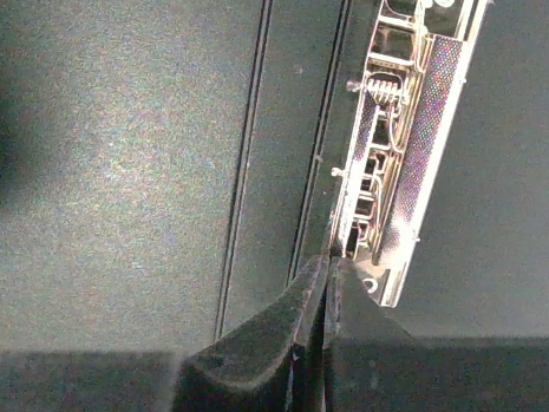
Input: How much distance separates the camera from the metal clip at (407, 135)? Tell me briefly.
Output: 14 centimetres.
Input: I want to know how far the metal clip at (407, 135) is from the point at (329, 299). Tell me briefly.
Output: Best guess: 6 centimetres.
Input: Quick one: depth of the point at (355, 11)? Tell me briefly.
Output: Somewhere near 13 centimetres.
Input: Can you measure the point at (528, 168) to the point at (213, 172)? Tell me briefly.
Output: The distance is about 9 centimetres.
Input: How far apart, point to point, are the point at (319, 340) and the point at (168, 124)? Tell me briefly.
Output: Somewhere around 8 centimetres.
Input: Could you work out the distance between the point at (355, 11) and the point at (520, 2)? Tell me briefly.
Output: approx 4 centimetres
